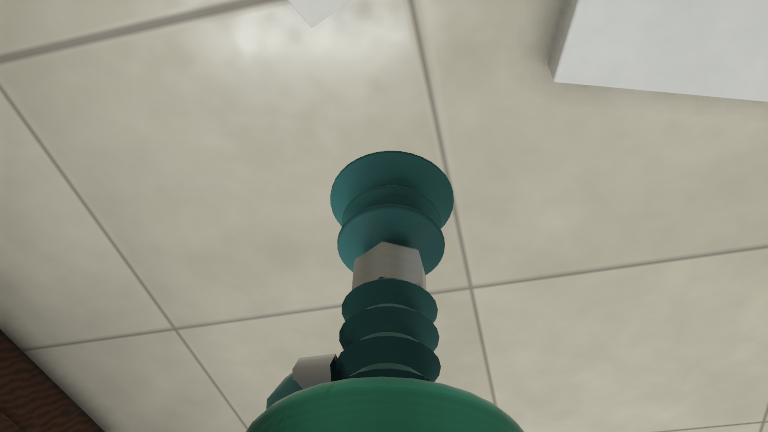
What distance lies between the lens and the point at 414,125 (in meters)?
0.639

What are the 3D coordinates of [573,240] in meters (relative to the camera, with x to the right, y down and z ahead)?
(0.228, 0.030, 0.742)

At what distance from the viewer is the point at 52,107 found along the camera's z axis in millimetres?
633

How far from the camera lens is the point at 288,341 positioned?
88.5 cm

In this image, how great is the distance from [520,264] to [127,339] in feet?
1.857

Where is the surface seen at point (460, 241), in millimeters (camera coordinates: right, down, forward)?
(93, 31, 747)

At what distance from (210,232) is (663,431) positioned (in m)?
0.807

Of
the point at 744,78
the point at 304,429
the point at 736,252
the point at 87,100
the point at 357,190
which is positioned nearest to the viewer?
the point at 304,429

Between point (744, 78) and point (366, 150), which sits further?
point (366, 150)

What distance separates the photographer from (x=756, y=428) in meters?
1.016

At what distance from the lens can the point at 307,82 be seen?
608 millimetres

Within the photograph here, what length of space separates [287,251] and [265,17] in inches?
11.88

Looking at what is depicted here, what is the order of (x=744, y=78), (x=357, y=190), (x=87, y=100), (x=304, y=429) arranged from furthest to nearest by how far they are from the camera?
(x=87, y=100)
(x=744, y=78)
(x=357, y=190)
(x=304, y=429)

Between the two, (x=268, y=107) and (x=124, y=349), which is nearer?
(x=268, y=107)

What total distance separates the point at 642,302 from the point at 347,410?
82.8 cm

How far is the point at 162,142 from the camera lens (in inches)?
25.95

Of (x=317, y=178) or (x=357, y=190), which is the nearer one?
(x=357, y=190)

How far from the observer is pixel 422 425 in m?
0.066

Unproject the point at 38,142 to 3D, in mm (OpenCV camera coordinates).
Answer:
(-371, -79, 662)

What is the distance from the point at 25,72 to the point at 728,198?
0.756 metres

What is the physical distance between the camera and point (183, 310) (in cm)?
84.4

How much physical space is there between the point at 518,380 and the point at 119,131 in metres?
0.658

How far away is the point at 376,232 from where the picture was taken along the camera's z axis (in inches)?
4.31
